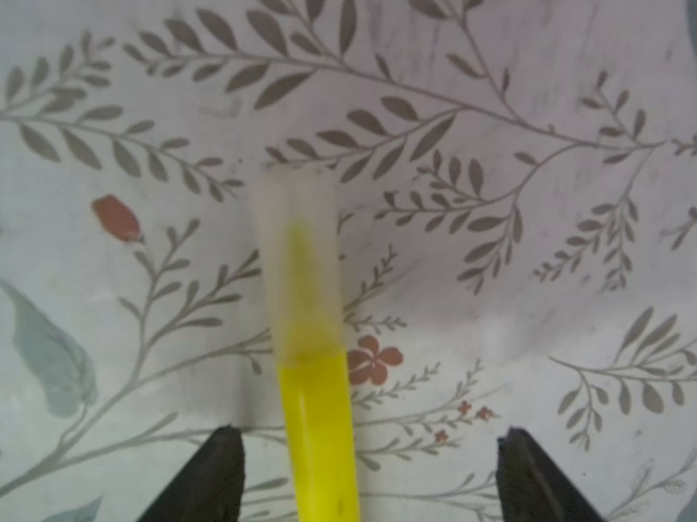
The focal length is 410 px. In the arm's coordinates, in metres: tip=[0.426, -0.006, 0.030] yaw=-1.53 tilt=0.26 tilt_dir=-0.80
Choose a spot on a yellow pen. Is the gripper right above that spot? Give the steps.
Yellow pen: pixel (322, 466)
Going straight down, the gripper lands at: (357, 409)
Offset right in the image ~ -0.010 m
Offset up in the image ~ -0.006 m
Image right, in the arm's axes = (cos(yaw), sin(yaw)) = (cos(-1.53), sin(-1.53)) = (0.041, -0.999)
Image up, in the arm's axes = (-sin(yaw), cos(yaw)) = (0.999, 0.041)
Move = offset right * image right + offset up * image up = -0.010 * (0.041, -0.999) + (-0.006) * (0.999, 0.041) = (-0.006, 0.010) m
Goal = tip + move = (0.426, -0.006) + (-0.006, 0.010) = (0.420, 0.004) m
Distance to move = sqrt((-0.006)**2 + 0.010**2) = 0.012 m
Lined up (within 0.02 m)? 0.012 < 0.02, so yes
